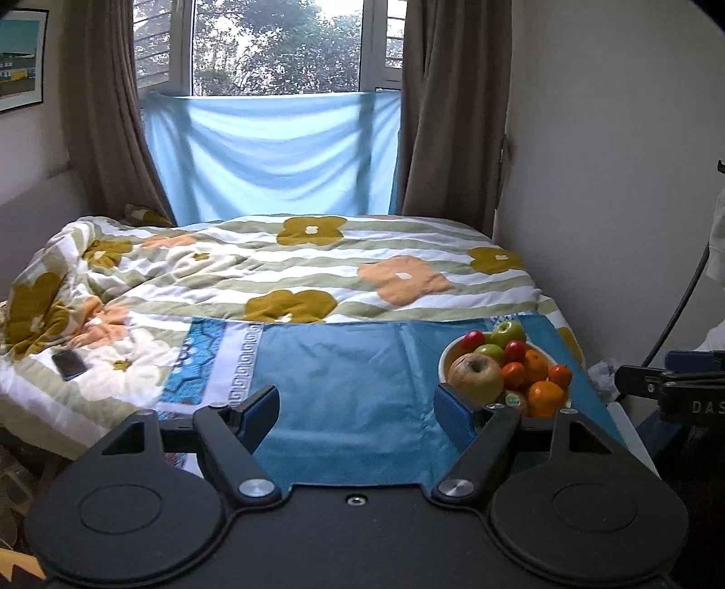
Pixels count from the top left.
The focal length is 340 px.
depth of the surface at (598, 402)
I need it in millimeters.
405 mm

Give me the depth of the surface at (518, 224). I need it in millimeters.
1374 mm

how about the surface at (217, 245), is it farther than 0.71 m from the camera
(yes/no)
yes

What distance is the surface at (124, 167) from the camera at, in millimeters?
1303 mm

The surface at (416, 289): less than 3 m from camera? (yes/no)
yes

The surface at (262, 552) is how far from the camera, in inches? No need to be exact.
2 in

